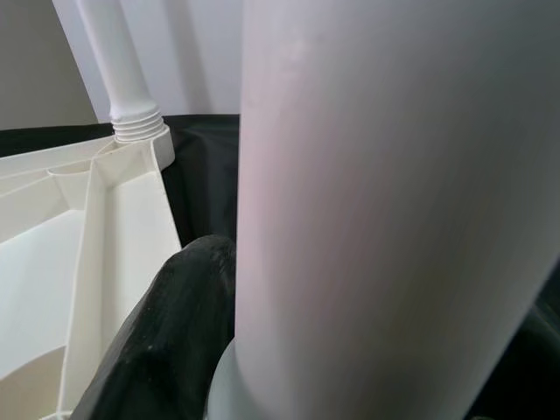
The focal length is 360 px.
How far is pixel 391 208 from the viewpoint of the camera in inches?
1.97

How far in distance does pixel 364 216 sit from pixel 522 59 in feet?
0.089

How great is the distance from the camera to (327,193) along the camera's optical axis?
5.2 centimetres

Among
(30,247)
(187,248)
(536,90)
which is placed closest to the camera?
(536,90)

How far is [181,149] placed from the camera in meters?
0.382

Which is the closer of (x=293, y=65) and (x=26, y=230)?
(x=293, y=65)

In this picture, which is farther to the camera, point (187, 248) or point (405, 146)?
point (187, 248)

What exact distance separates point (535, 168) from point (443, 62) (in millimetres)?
19

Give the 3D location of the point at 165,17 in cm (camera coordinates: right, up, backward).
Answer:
(-13.7, 22.4, -41.8)

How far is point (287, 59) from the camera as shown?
0.049 m

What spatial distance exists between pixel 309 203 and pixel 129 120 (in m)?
0.308

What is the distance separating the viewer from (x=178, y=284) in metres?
0.065

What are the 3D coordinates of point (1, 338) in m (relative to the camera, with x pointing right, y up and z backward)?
(-0.138, -0.065, -0.174)

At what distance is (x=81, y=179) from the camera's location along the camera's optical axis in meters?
0.295

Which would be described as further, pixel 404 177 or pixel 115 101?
pixel 115 101

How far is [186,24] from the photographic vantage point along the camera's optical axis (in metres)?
0.417

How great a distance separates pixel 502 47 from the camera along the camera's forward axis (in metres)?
0.043

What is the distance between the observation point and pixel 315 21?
0.148 ft

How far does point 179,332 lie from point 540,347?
0.200 ft

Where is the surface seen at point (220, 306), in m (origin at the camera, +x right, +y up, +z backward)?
(-0.012, -0.019, -0.068)

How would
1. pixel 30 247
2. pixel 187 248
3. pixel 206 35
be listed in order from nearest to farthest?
pixel 187 248, pixel 30 247, pixel 206 35

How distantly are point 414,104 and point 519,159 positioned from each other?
16 millimetres

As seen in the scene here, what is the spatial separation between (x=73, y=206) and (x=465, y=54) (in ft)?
1.044
